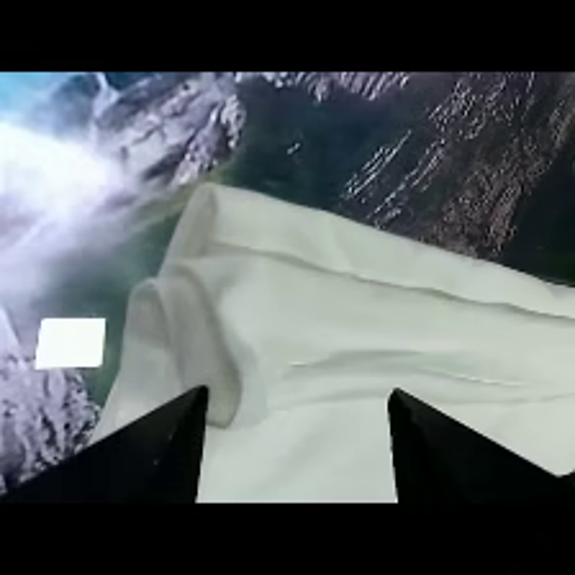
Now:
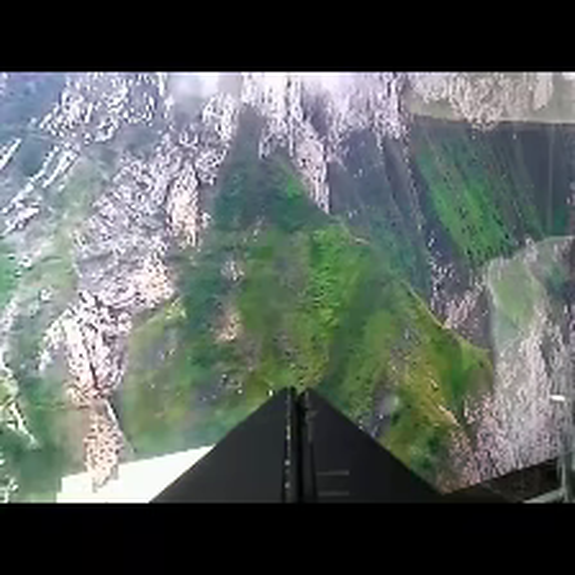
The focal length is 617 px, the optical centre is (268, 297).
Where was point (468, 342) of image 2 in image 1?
out of view
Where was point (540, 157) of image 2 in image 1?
out of view
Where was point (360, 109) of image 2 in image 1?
out of view
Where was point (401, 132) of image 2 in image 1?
out of view
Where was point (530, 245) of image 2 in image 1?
out of view
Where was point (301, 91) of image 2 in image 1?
out of view
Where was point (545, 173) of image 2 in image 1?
out of view
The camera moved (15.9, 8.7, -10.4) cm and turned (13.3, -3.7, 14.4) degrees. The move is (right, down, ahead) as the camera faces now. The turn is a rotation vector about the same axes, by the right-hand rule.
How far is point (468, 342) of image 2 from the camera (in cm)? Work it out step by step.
Match in image 1: out of view, so can't triangulate
Depth ~ 59.0 cm
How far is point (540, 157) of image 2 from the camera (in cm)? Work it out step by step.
Match in image 1: out of view, so can't triangulate
Depth ~ 65.5 cm
